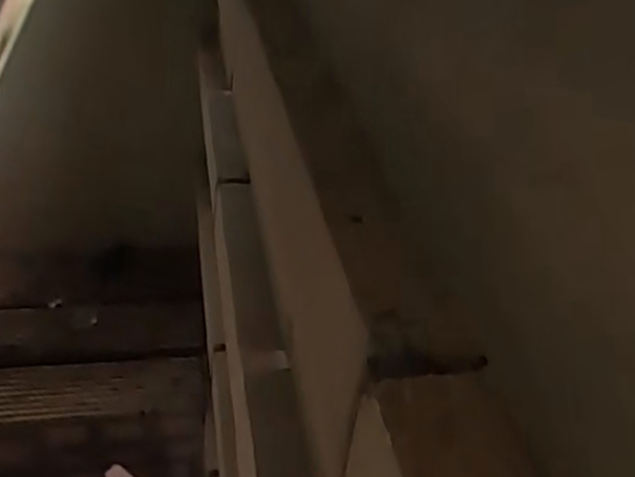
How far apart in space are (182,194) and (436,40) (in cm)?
92.8

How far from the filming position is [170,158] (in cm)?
139.6

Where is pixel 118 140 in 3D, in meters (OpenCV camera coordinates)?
(-0.427, -0.210, 1.468)

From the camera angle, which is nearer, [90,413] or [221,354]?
[221,354]

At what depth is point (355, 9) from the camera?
0.53 metres

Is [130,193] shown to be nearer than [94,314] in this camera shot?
No

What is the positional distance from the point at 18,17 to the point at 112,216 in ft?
1.64

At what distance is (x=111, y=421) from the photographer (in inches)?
46.72

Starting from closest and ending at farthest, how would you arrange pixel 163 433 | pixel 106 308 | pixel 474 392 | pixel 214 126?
pixel 474 392, pixel 214 126, pixel 163 433, pixel 106 308

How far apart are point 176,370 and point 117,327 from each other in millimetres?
153

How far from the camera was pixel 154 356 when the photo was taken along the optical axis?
128.7 cm

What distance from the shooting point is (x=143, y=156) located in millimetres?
1436

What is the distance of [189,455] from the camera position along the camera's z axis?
50.20 inches

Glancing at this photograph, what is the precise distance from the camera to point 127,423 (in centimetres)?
118.7

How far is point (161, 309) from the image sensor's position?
1.45 meters

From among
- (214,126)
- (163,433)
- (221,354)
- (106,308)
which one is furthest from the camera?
(106,308)

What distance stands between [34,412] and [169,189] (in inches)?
19.80

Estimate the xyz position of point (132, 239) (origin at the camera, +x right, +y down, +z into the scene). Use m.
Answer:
(-0.410, 0.001, 1.522)

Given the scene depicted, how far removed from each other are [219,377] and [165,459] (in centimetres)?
33.1

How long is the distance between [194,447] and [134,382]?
166 mm

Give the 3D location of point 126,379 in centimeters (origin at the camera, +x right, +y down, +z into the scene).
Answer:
(-34.2, 25.3, 123.0)

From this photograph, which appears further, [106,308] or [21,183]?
[21,183]

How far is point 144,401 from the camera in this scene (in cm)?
120.9
